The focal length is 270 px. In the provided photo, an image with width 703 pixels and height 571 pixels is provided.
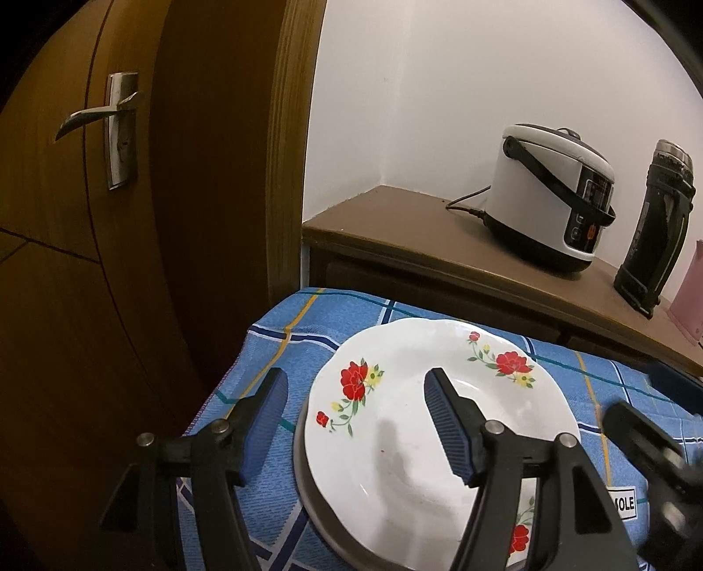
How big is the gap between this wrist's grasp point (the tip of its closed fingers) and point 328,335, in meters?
0.096

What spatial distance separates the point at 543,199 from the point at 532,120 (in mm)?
376

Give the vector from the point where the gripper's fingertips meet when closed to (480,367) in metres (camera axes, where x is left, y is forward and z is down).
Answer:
(-0.097, 0.056, 0.015)

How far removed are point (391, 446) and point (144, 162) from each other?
1.356ft

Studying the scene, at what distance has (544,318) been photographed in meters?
0.278

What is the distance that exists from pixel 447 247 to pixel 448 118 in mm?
419

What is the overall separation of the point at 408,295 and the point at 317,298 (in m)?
0.111

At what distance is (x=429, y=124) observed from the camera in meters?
0.522

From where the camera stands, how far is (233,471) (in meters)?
0.059

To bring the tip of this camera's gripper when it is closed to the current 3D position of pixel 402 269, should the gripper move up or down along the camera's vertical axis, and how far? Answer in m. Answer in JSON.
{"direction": "up", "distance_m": 0.073}

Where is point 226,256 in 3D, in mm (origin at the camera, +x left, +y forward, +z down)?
(144, 279, -52)

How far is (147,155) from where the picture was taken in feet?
0.779

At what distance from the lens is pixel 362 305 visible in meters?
0.266

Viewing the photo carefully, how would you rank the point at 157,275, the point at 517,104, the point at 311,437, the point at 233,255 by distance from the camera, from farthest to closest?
the point at 517,104, the point at 157,275, the point at 233,255, the point at 311,437

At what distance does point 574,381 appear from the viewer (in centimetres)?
20.0

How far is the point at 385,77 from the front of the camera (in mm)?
405

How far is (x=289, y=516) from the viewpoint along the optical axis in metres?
0.105

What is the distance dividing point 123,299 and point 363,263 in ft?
1.107

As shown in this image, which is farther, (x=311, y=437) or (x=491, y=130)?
(x=491, y=130)

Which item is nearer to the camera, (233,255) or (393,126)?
(233,255)

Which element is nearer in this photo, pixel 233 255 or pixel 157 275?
pixel 233 255

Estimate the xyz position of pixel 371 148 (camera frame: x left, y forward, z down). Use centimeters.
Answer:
(-3.3, 47.0, -30.4)

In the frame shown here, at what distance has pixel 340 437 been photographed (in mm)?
127

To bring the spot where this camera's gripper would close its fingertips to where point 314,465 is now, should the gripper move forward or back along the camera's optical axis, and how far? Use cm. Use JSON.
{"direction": "back", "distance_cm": 2.7}

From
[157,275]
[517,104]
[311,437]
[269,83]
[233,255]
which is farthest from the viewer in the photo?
[517,104]

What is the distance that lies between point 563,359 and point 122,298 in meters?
0.554

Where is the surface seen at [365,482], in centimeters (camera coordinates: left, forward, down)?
(-0.6, 11.6, 9.2)
